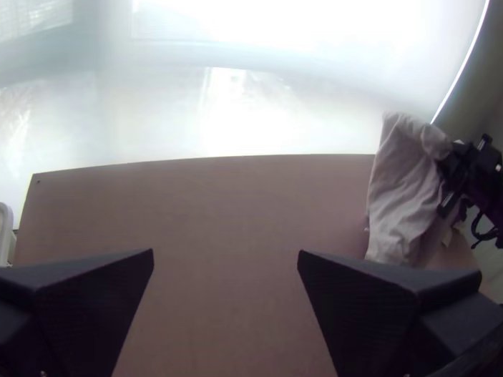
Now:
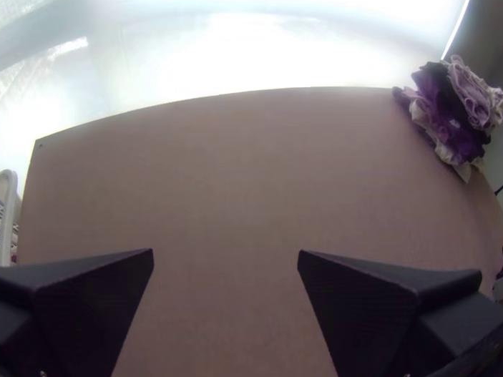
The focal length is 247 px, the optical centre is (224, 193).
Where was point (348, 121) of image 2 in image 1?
[339, 190]
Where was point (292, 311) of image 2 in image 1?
[281, 371]
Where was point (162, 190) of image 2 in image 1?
[163, 253]
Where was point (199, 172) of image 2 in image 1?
[200, 237]
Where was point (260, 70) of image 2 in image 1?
[259, 131]
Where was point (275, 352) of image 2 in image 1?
out of view
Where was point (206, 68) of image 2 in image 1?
[208, 124]
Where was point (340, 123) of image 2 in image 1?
[332, 193]
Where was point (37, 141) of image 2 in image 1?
[35, 176]
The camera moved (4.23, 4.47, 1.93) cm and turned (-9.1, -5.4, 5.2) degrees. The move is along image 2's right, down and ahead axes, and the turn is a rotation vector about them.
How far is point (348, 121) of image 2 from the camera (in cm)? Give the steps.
Same point in image 1: (339, 190)
Lens distortion: too large to triangulate
Depth: about 49.1 cm
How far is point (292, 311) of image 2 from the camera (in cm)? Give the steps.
Same point in image 1: (281, 371)
Lens distortion: too large to triangulate
Depth: about 28.7 cm
